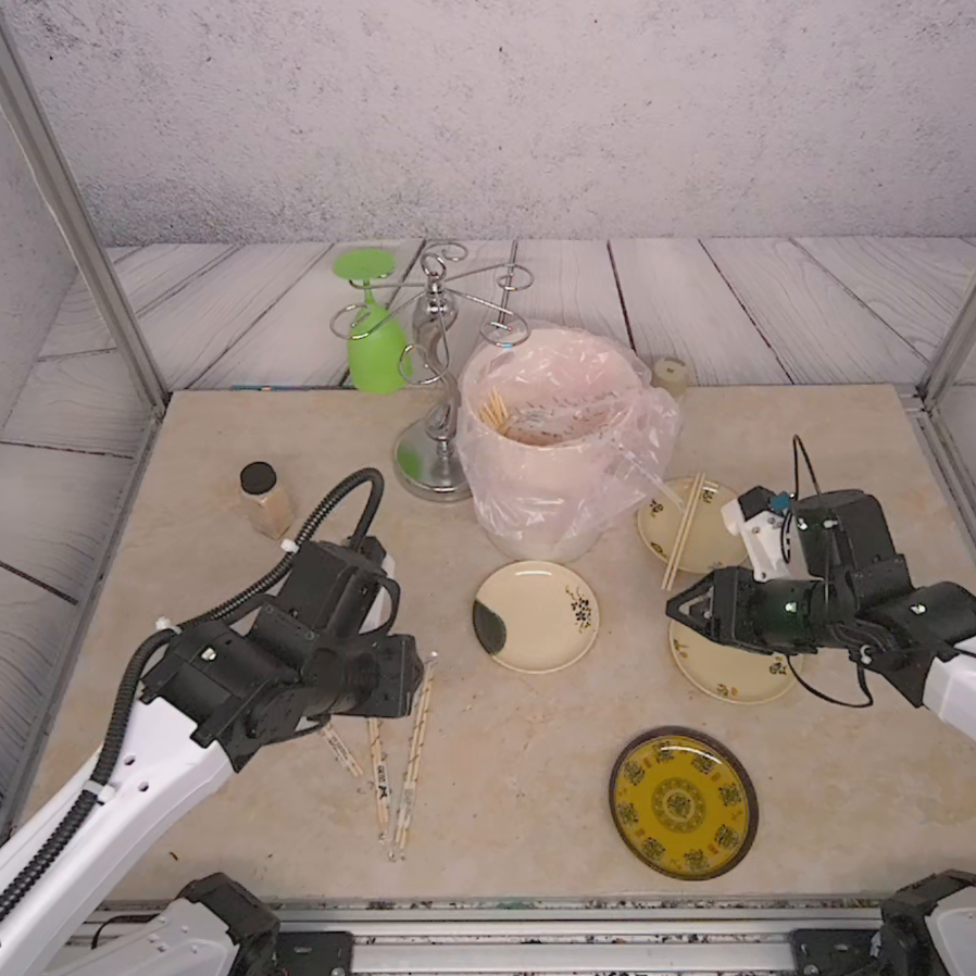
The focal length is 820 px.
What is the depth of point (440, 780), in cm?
86.8
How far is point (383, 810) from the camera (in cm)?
84.5
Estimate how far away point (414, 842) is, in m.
0.82
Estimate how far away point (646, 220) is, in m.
1.06
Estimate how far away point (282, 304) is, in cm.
115.9
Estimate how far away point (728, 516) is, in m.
0.78
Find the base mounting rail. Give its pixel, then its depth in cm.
(482, 961), 75.7 cm
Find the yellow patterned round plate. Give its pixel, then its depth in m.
(685, 803), 0.848 m
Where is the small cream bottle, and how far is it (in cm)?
(673, 372), 111.1 cm
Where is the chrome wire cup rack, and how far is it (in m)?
(442, 285), 0.925 m
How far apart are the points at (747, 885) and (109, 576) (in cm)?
83.7
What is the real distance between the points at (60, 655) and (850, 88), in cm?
115.2
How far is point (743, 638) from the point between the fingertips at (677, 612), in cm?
10.8
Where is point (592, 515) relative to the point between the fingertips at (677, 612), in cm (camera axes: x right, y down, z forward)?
-7.4, -8.9, 7.7
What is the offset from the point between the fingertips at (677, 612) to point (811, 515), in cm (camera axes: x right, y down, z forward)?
7.1, -10.7, -15.9
